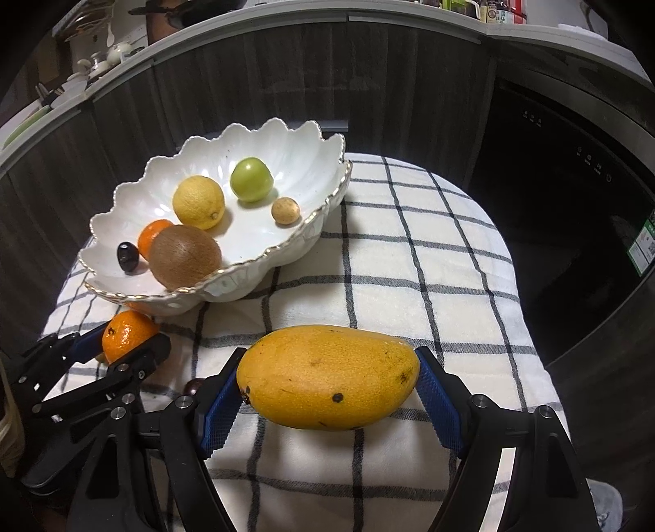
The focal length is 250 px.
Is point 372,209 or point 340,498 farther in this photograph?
point 372,209

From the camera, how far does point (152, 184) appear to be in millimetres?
256

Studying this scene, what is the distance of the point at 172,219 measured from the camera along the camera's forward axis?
0.869ft

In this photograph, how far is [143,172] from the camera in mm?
731

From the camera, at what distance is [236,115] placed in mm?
606

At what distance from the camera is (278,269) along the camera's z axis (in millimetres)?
214

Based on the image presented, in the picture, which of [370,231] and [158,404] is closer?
[158,404]

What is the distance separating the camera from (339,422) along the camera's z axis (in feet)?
0.258

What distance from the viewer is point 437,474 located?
0.361 ft

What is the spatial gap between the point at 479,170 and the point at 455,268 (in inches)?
24.76

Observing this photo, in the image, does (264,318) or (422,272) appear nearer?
(264,318)

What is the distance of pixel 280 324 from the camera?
0.181 metres

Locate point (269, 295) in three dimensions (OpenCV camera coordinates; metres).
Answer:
(-0.049, 0.011, 0.197)

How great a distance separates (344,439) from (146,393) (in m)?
0.151

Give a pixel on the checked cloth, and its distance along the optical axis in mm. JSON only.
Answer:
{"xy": [409, 262], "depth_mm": 215}

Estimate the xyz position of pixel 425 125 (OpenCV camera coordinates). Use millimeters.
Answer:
(275, -456, 600)

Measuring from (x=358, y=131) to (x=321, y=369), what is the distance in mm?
738

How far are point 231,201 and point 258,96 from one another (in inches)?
20.90

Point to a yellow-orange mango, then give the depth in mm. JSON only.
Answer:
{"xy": [328, 377], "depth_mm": 80}
